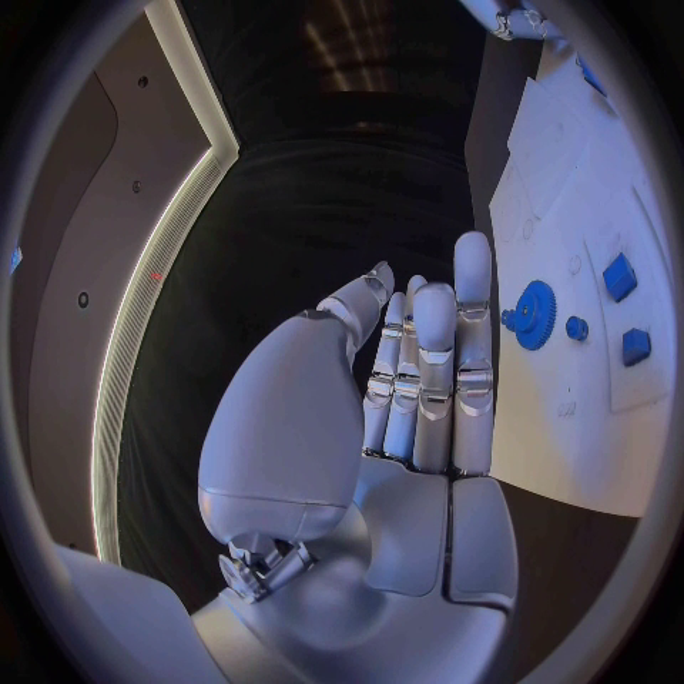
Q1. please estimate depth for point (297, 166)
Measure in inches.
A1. Estimated at 38.4 in.

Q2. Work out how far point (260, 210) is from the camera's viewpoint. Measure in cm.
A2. It's roughly 94.8 cm from the lens.

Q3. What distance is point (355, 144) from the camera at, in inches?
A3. Close to 36.0 in.

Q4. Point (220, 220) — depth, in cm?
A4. It's roughly 104.1 cm from the lens.

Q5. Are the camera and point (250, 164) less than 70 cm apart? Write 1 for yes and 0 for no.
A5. 0

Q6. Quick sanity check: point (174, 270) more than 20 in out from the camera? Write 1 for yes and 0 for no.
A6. 1

